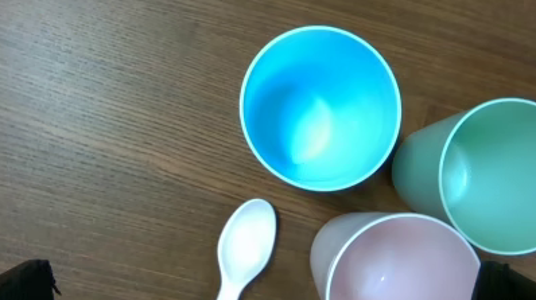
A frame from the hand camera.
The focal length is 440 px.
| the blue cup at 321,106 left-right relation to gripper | right |
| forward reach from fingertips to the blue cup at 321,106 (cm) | 19.1 |
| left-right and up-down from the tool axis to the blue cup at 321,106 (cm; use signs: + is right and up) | (3.6, -4.1) |
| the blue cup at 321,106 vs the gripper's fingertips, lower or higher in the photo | higher |
